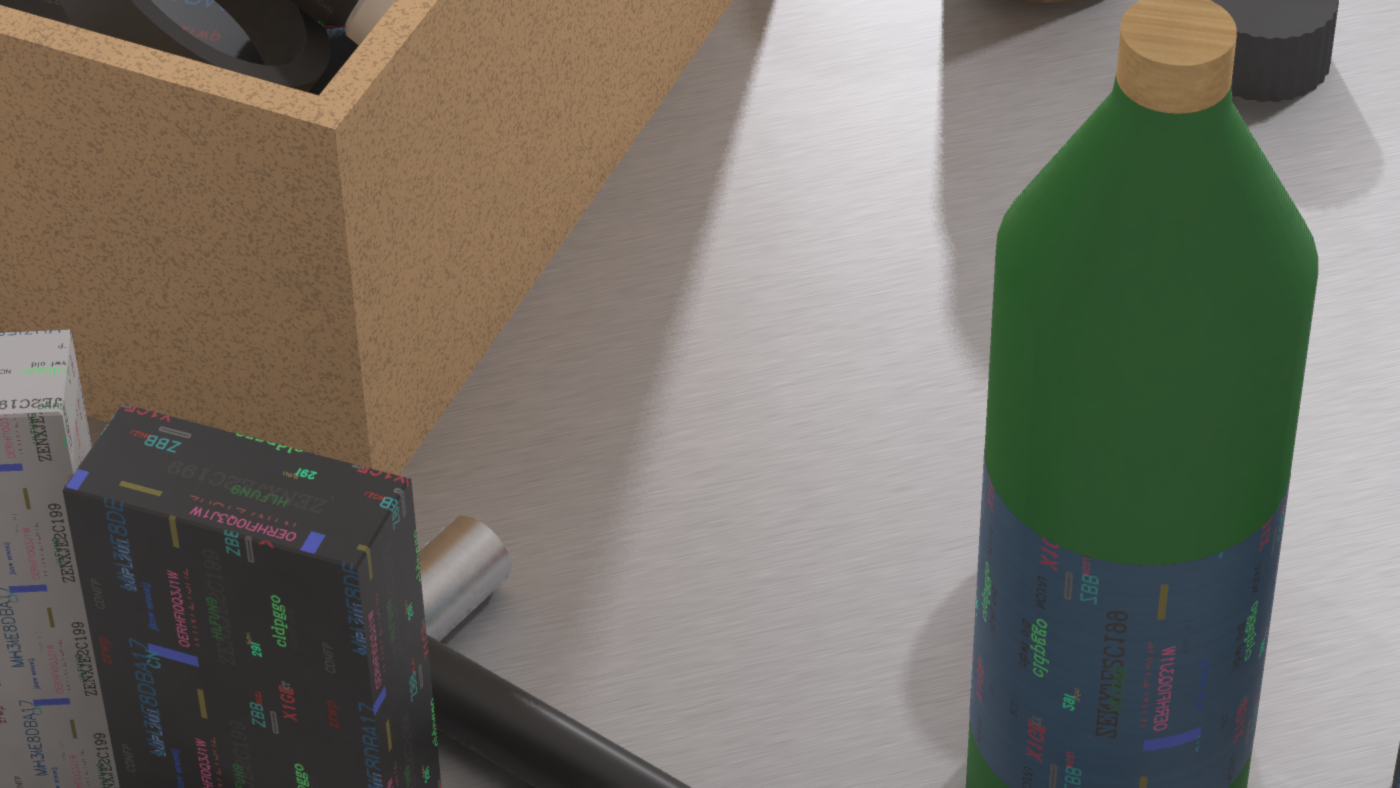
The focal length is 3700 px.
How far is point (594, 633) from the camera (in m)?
1.228
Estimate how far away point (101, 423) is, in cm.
130.2
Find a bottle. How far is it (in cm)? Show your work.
Pixel: (1139, 432)
Edges: (988, 388), (1299, 406)
Size in the image = sqrt((1299 - 988)^2 + (406 - 388)^2) = 312 px
Actual size ≈ 8.6 cm
Depth = focal length * actual size / size in the image = 3700 * 8.6 / 312 = 102.0 cm
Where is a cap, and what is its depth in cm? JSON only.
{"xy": [1281, 46], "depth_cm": 140.0}
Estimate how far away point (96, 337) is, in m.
1.273
